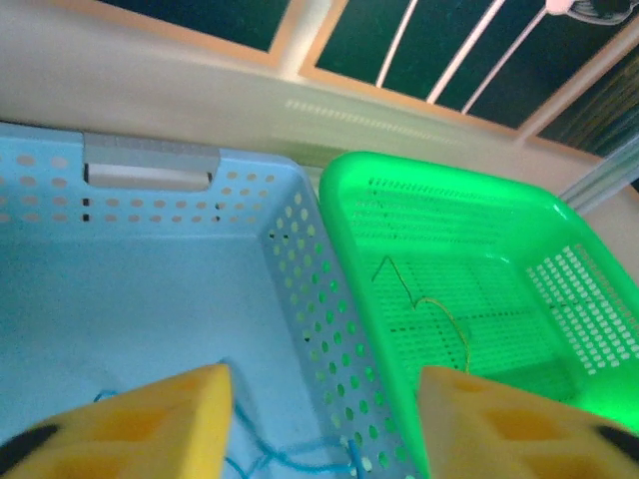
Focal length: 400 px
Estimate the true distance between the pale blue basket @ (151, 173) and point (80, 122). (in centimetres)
approximately 11.8 centimetres

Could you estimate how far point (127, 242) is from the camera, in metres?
approximately 0.282 metres

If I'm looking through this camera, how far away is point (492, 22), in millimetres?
approximately 354 millimetres

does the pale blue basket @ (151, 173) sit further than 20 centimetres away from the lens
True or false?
true

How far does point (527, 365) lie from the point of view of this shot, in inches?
approximately 16.1 inches

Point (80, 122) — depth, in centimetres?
approximately 31.3 centimetres

